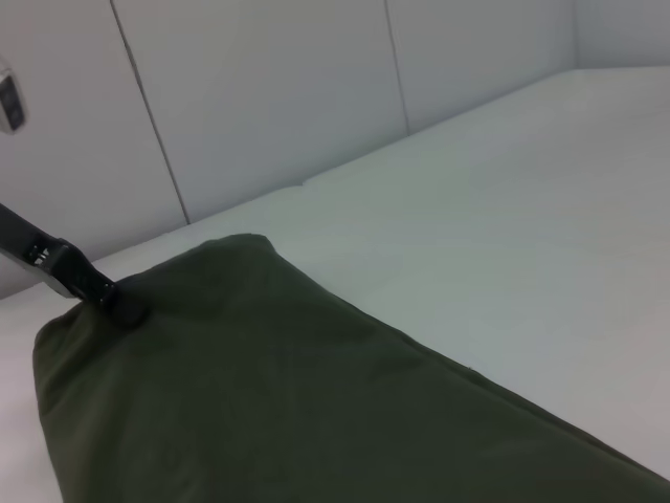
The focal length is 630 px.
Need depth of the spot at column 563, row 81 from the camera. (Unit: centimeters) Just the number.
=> 107.6
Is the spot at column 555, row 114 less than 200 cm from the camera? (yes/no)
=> yes
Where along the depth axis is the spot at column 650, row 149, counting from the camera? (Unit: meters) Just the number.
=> 0.682
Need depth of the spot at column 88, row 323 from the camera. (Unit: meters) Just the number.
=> 0.534
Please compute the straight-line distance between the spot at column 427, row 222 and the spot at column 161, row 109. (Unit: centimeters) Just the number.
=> 38.2
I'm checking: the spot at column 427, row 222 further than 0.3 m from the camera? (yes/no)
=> yes
